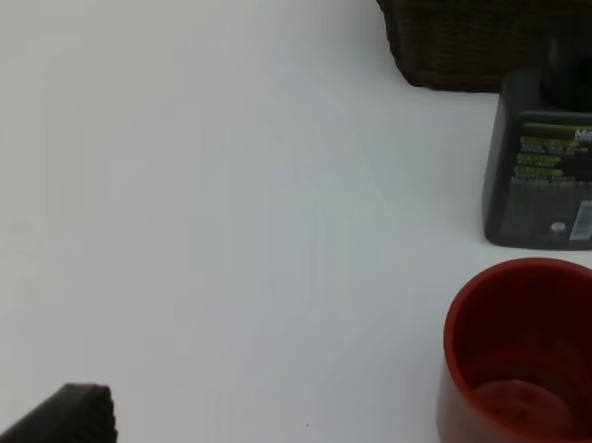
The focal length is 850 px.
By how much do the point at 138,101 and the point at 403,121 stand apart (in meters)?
0.17

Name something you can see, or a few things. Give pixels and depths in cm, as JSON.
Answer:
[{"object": "bottle", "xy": [564, 159], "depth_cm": 40.8}, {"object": "cup", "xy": [550, 384], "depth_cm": 40.3}]

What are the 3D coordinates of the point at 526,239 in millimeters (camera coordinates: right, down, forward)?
(126, 10, 461)

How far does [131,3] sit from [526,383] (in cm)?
38.7

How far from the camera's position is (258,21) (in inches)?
23.58

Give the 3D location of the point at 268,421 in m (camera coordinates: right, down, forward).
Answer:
(-0.013, 0.094, 0.410)

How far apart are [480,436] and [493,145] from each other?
0.559 ft

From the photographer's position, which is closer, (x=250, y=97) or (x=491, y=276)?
(x=491, y=276)

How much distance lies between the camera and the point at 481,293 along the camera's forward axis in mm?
356

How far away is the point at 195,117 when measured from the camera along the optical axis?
0.54 meters

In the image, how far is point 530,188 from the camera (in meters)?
0.43

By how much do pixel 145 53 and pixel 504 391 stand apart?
32.9 cm

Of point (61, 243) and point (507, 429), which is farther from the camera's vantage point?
point (61, 243)

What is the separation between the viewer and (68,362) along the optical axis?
1.427ft

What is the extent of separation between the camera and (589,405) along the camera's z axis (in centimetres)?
38.6

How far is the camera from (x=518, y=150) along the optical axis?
40.8cm

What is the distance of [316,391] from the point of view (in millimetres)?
419
